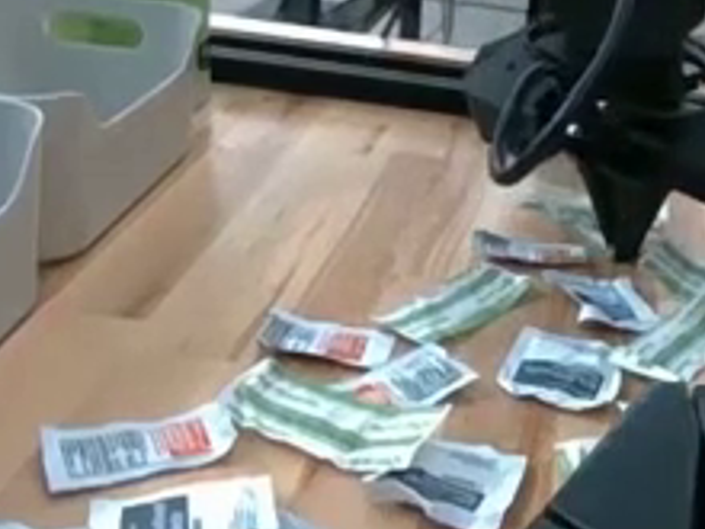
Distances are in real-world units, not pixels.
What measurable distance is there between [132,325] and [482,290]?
0.157 metres

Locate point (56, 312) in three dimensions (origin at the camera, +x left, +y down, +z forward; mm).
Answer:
(120, 20, 480)

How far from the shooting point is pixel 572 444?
39.3 cm

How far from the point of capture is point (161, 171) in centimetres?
60.7

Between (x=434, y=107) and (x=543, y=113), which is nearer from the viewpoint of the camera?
(x=543, y=113)

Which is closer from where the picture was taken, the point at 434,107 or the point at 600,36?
the point at 600,36

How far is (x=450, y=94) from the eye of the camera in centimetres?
74.9

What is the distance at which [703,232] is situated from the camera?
580mm

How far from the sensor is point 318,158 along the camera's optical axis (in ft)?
2.157

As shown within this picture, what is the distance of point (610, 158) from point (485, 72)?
0.277ft

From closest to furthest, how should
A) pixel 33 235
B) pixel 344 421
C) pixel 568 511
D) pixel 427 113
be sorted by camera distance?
pixel 568 511, pixel 344 421, pixel 33 235, pixel 427 113

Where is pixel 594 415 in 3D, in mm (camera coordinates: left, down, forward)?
(-97, 61, 410)

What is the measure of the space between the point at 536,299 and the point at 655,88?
11.6 centimetres

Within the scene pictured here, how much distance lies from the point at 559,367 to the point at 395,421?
0.081 meters

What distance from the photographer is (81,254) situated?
52.8 centimetres

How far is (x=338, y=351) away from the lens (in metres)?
0.449

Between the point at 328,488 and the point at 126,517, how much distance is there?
64 millimetres

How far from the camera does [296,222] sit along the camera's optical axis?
57.2 centimetres

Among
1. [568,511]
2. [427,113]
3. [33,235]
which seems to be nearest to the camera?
[568,511]

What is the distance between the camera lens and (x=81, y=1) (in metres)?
0.650

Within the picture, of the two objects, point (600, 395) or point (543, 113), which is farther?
point (543, 113)

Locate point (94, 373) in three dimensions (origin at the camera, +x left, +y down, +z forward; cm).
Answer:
(9.6, 4.2, 43.5)

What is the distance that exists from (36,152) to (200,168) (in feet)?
0.595
